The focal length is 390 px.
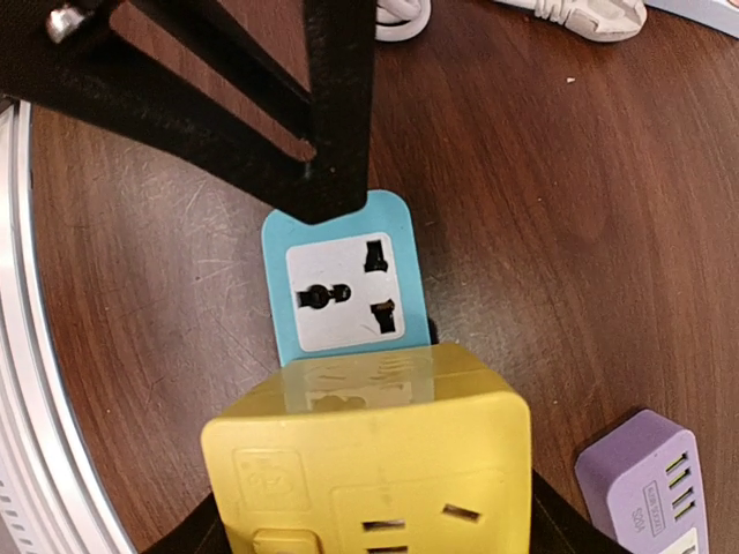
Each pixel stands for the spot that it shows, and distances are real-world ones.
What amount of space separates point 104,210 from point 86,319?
0.054 meters

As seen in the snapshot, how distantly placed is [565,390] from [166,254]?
183mm

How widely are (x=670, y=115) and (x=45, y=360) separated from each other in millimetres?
356

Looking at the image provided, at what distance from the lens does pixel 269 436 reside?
6.1 cm

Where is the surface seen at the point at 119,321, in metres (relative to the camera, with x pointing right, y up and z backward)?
(-0.119, -0.022, -0.155)

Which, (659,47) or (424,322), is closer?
(424,322)

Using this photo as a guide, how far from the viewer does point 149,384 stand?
0.154m

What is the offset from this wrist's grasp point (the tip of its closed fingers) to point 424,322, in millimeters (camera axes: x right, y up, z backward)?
(14, 40, -28)

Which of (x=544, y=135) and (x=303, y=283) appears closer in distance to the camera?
(x=303, y=283)

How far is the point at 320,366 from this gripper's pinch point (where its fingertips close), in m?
0.036

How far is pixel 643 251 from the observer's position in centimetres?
15.1

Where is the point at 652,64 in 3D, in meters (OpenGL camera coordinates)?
(0.151, 0.114, -0.153)

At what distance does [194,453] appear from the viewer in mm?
152

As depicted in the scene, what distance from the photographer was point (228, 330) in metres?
0.154

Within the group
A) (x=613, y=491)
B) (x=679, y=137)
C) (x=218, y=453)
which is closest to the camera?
(x=218, y=453)

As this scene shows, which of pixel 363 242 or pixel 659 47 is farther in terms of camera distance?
pixel 659 47

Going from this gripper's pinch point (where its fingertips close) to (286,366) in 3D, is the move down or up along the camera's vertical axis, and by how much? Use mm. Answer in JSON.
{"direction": "up", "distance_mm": 28}

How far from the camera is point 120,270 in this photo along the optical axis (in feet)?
0.512

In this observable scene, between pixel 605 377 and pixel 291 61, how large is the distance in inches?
7.89

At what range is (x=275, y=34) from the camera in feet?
0.519

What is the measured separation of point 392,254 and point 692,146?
17.6 cm

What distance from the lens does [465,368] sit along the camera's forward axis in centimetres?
7.9

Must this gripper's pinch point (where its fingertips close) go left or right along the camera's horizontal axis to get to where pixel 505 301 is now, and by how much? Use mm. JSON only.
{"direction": "right", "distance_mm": 51}

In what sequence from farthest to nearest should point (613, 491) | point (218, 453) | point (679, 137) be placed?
point (679, 137)
point (613, 491)
point (218, 453)

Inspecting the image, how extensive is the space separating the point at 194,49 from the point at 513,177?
0.418 ft

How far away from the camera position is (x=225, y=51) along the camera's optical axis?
80 mm

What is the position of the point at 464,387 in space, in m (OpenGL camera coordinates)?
(0.016, -0.020, -0.066)
